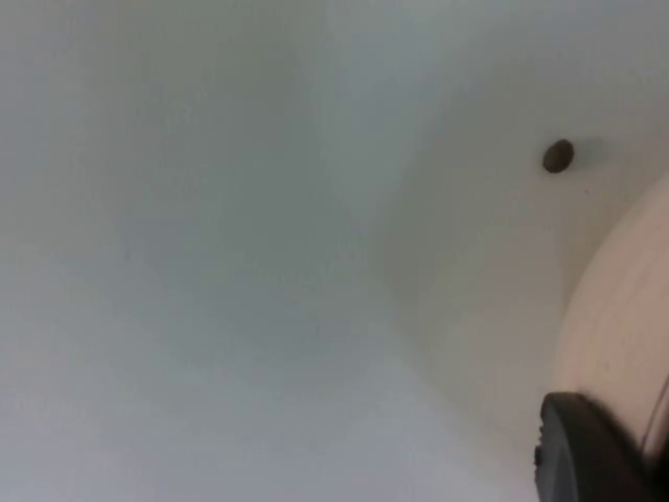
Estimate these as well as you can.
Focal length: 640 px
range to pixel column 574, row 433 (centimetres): 10.0
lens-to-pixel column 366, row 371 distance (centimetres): 17.9
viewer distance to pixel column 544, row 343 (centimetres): 18.1
